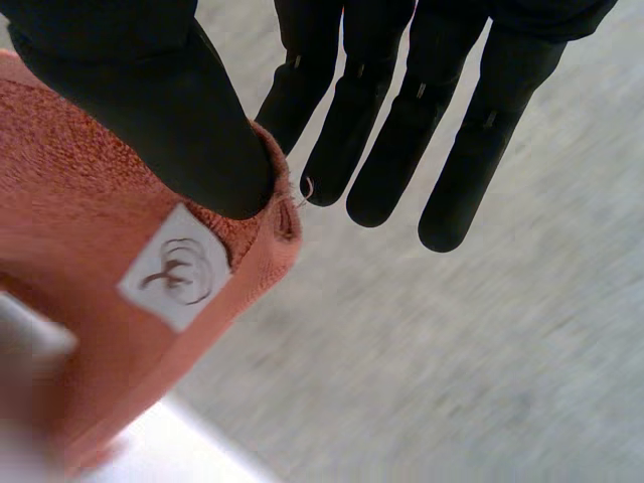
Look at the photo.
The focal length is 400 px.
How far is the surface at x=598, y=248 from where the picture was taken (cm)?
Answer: Roughly 50.6 cm from the viewpoint.
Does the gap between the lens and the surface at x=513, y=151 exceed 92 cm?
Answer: no
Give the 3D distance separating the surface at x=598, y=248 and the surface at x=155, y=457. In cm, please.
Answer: Looks like 58.8 cm.
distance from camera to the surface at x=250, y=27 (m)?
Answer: 0.521 m or so.
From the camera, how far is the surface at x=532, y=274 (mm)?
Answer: It's roughly 506 mm from the lens.
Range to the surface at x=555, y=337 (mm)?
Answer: 503 mm.
